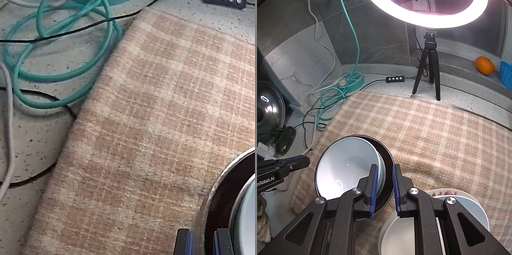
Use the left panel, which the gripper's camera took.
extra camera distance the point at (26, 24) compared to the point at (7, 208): 109 millimetres
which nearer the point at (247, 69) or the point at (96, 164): the point at (96, 164)
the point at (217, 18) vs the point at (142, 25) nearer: the point at (142, 25)
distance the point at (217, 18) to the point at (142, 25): 147 millimetres
